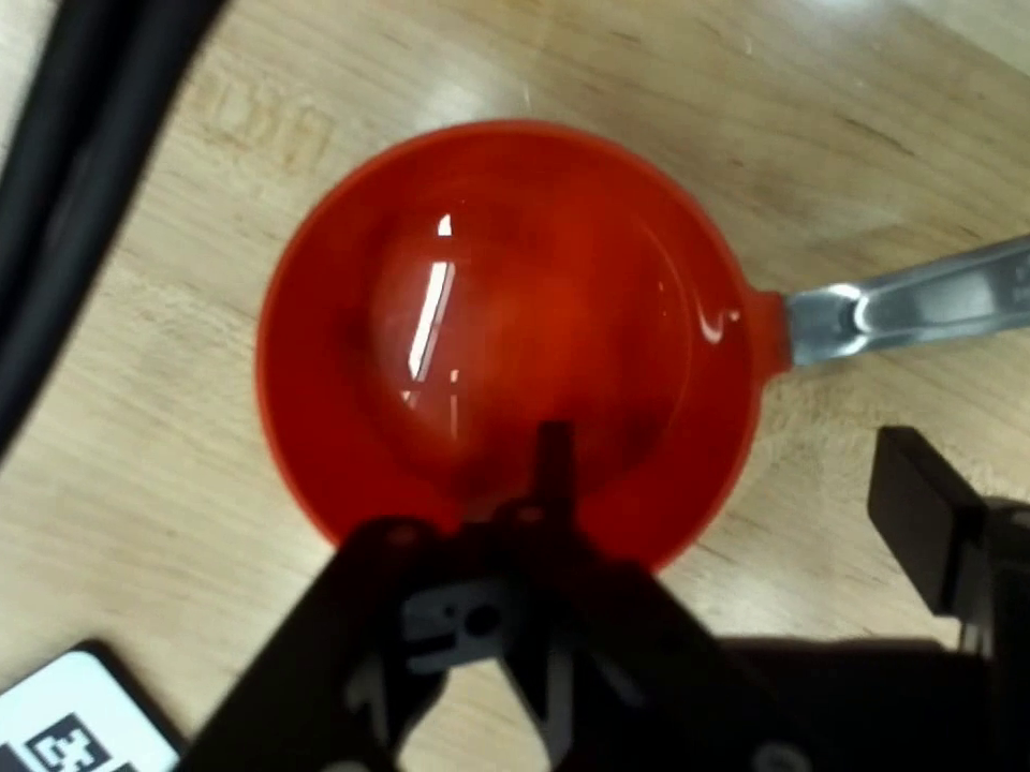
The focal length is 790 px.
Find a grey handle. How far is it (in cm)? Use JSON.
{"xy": [1024, 282], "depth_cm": 13.6}
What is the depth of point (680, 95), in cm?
17.8
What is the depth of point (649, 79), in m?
0.18
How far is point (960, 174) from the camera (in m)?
0.18
